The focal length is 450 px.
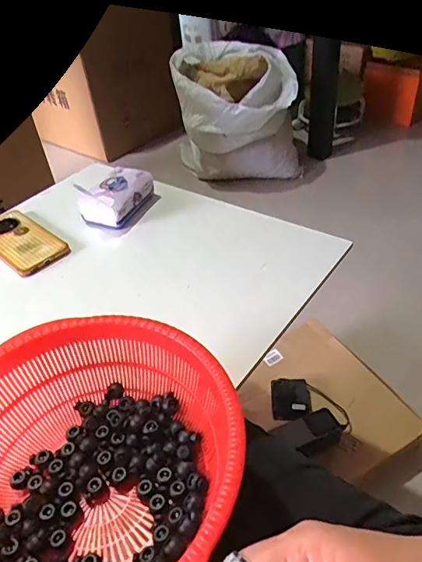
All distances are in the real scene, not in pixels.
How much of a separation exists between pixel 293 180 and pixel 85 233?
1.180 m

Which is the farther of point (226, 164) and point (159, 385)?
point (226, 164)

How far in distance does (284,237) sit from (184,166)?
1204 millimetres

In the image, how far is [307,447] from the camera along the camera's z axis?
31.29 inches

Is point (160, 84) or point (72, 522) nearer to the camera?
point (72, 522)

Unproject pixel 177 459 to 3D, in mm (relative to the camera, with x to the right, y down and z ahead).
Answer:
(-27, 145, 364)

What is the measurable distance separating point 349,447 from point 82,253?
1.863 ft

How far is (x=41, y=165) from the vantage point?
1.247 m

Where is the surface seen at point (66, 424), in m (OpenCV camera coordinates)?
(-0.131, 0.131, 0.406)

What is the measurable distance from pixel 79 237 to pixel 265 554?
514 mm

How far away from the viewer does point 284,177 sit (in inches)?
65.16

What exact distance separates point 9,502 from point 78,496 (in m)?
0.054

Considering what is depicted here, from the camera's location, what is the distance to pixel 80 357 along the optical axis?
0.412m

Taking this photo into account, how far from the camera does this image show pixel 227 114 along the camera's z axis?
145.7 centimetres

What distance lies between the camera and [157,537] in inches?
12.75

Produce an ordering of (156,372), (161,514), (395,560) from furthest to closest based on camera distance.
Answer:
(156,372) → (161,514) → (395,560)

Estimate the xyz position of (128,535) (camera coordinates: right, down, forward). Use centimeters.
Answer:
(-6.2, 19.2, 33.7)

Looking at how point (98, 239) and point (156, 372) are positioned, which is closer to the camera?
point (156, 372)

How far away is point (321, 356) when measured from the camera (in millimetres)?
980

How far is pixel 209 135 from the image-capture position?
5.089 ft

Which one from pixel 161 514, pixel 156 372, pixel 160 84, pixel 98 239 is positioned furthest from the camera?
pixel 160 84

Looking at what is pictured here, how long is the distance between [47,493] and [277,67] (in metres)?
1.488

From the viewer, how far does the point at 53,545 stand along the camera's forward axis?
0.326 metres
